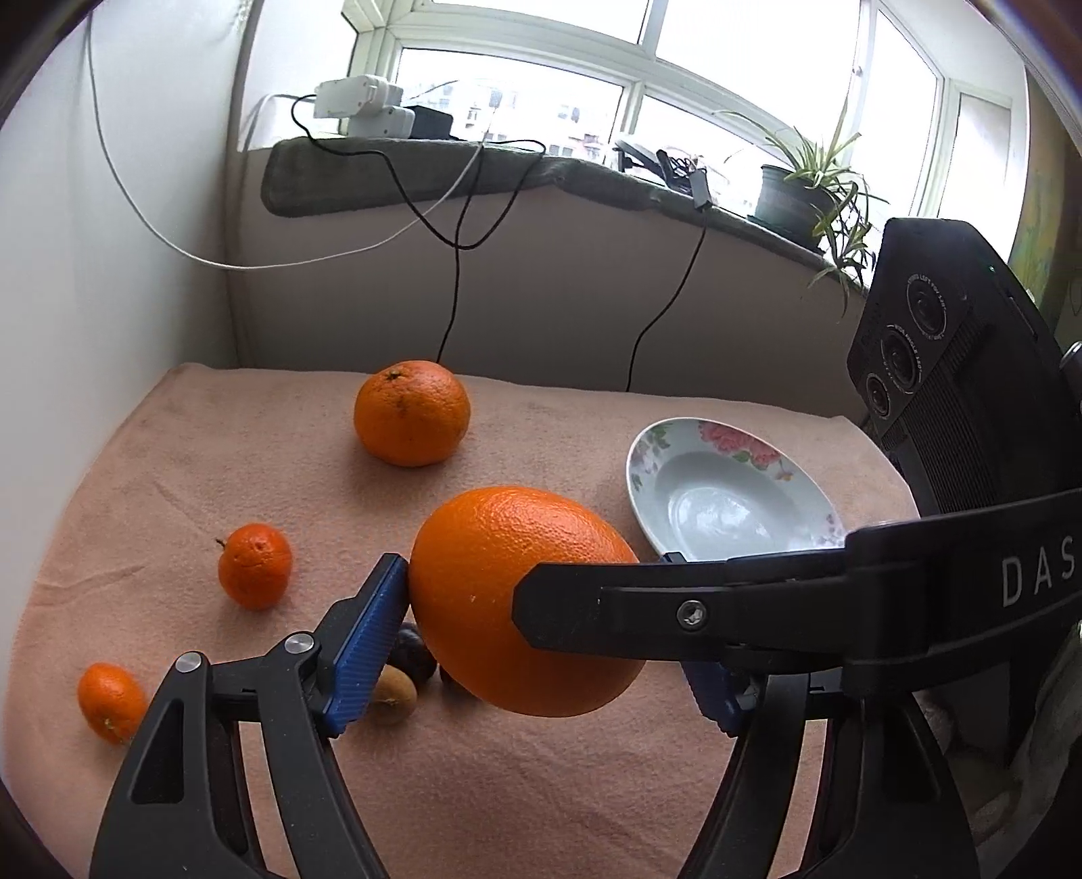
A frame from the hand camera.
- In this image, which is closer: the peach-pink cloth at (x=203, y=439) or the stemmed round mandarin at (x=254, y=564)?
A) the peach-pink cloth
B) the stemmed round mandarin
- B
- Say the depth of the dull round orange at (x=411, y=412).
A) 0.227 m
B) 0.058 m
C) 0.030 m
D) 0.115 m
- A
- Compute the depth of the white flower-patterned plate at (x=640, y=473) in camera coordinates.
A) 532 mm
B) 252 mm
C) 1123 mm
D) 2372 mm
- B
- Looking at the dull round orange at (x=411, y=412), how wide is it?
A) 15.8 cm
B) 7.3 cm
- B
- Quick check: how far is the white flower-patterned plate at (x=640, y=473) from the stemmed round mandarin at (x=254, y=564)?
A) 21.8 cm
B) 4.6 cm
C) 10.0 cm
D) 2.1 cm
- A
